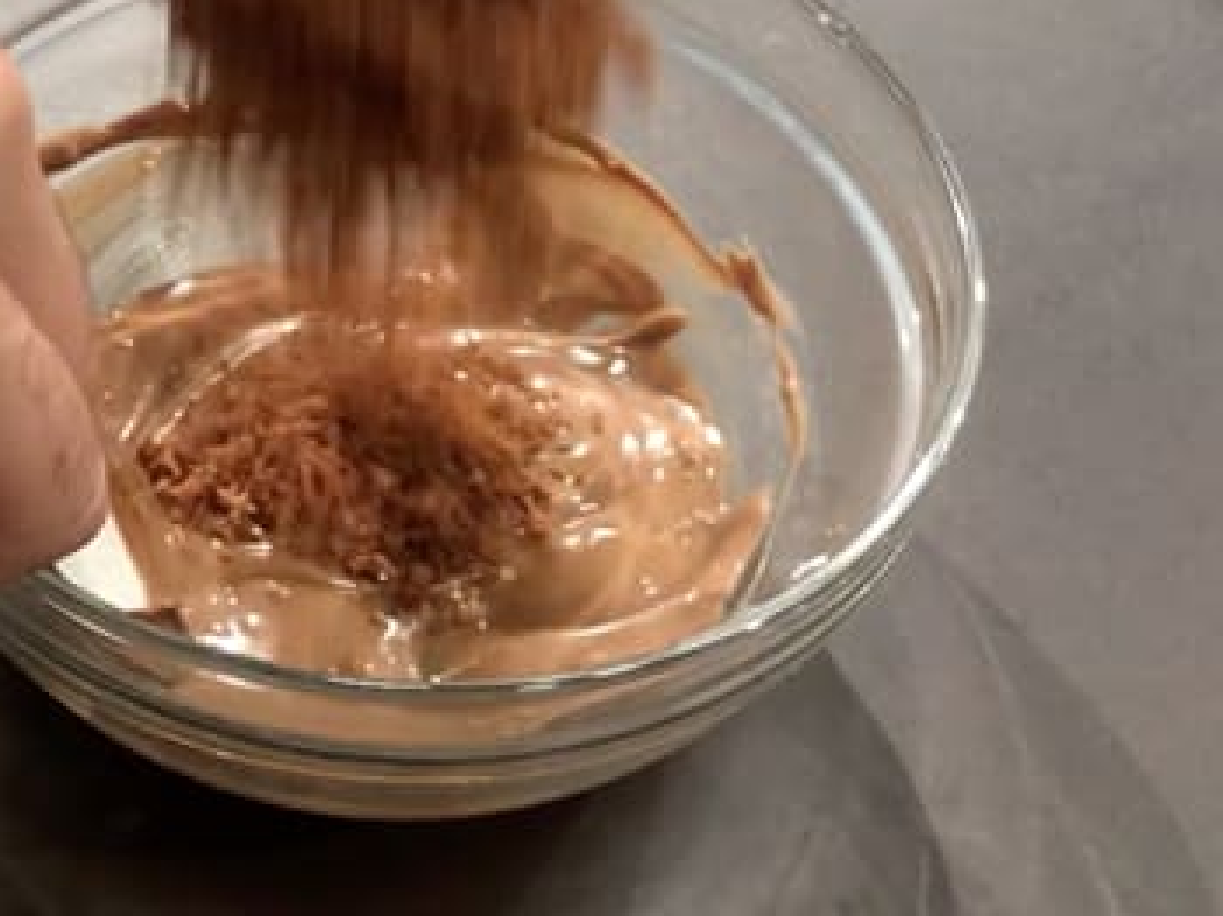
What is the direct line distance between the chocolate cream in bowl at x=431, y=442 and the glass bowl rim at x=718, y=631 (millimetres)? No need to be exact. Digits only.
105
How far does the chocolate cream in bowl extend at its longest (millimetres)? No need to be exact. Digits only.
142
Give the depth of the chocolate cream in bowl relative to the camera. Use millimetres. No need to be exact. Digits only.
709
